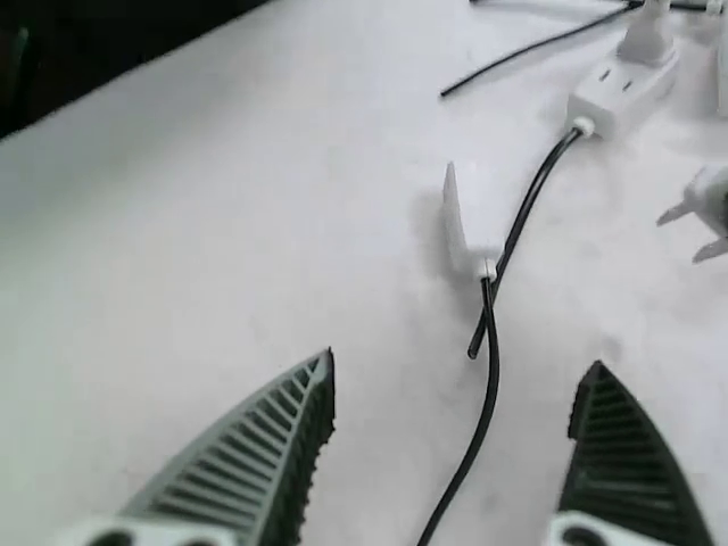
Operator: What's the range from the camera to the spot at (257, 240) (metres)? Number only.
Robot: 0.252
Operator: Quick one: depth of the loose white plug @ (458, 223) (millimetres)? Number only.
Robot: 222
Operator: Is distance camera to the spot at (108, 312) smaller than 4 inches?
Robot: no
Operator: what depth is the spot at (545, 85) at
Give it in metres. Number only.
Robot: 0.253
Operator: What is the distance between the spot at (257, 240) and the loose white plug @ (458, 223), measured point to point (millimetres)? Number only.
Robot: 97
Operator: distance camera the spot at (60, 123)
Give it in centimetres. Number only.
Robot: 32.3
